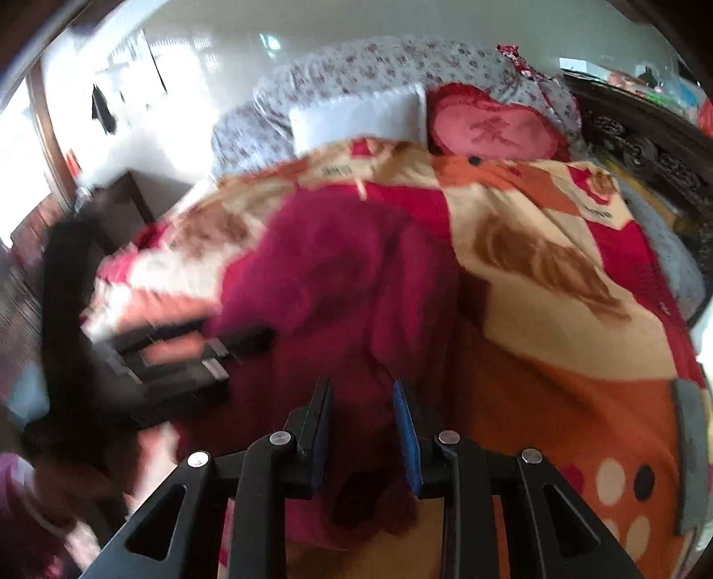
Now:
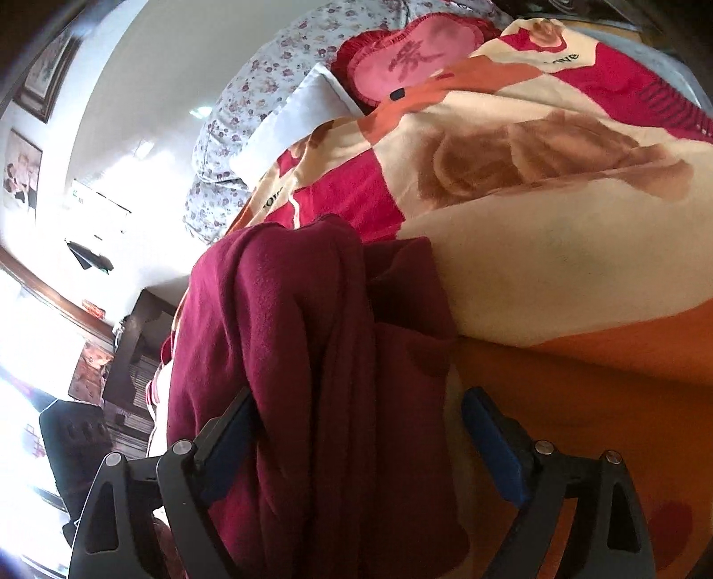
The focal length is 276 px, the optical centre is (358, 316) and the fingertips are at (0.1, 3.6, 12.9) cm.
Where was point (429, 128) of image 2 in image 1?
[493, 209]
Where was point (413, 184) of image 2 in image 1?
[470, 239]
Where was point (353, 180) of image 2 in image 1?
[425, 208]
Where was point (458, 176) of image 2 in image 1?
[498, 251]
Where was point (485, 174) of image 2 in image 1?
[513, 260]
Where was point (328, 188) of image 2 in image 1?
[401, 200]
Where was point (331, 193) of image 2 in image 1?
[403, 206]
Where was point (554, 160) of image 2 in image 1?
[556, 275]
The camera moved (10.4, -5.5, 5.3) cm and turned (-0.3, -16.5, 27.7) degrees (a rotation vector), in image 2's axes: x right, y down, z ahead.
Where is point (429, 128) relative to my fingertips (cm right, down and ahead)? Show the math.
Match in image 1: (493, 209)
Lens distortion: large, but it has little effect on this depth
With the camera's turn undone = (493, 209) rotated by (0.3, 16.5, -27.7) degrees = (523, 108)
Parallax in x = 523 − 429 = 94 px
Pixels from centre = 523 − 358 = 165 px
Depth = (focal length × move right − pixels from centre × move ahead) ÷ parallax = (276 × 10.4 − 165 × 5.3) ÷ 94 = (2870.4 − 874.5) ÷ 94 = 1995.9 ÷ 94 = 21.2 cm
Right of the camera ≈ 6.8 cm
Down from the camera ≈ -17.9 cm
From the fingertips = (right, down, depth) − fingertips = (6.8, -17.9, 21.2) − (0.1, 3.6, 12.9) = (6.7, -21.5, 8.3) cm
Between the fingers? no
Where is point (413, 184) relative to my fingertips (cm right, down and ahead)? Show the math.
Match in image 1: (470, 239)
Lens distortion: large, but it has little effect on this depth
With the camera's turn undone = (470, 239) rotated by (0.3, 16.5, -27.7) degrees = (513, 155)
Parallax in x = 513 − 413 = 100 px
Pixels from centre = 513 − 358 = 155 px
Depth = (focal length × move right − pixels from centre × move ahead) ÷ parallax = (276 × 10.4 − 155 × 5.3) ÷ 100 = (2870.4 − 821.5) ÷ 100 = 2048.9 ÷ 100 = 20.5 cm
Right of the camera ≈ 4.5 cm
Down from the camera ≈ -10.9 cm
From the fingertips = (right, down, depth) − fingertips = (4.5, -10.9, 20.5) − (0.1, 3.6, 12.9) = (4.4, -14.5, 7.6) cm
Between the fingers? no
